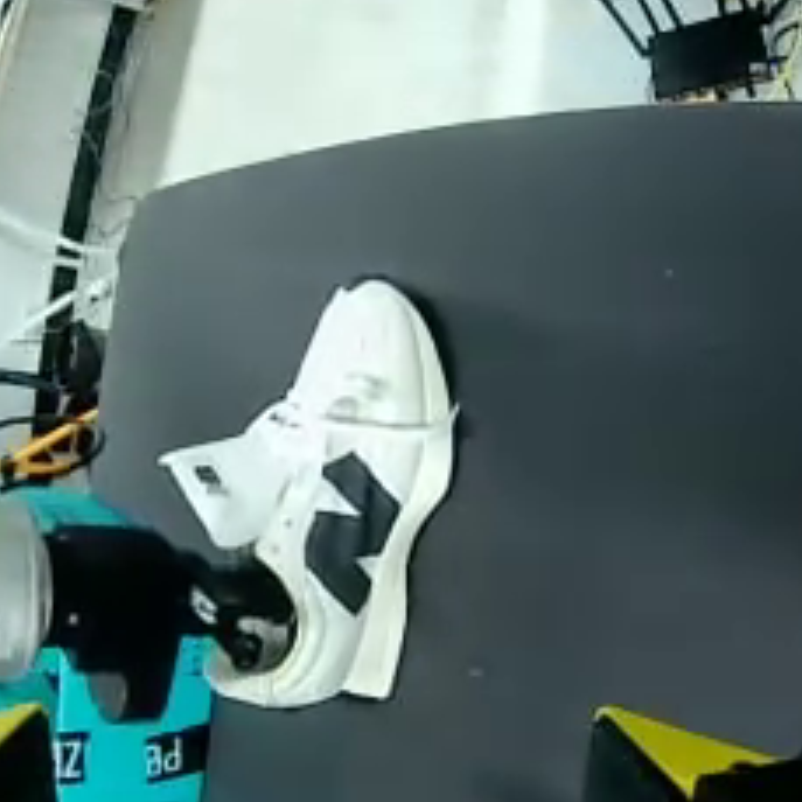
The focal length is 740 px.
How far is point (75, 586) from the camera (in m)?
0.36
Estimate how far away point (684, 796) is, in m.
0.07
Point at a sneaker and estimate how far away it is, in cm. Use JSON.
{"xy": [330, 488], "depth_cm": 44.5}
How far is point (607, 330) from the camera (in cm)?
37.6
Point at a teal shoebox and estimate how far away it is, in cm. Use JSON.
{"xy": [134, 775], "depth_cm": 64.4}
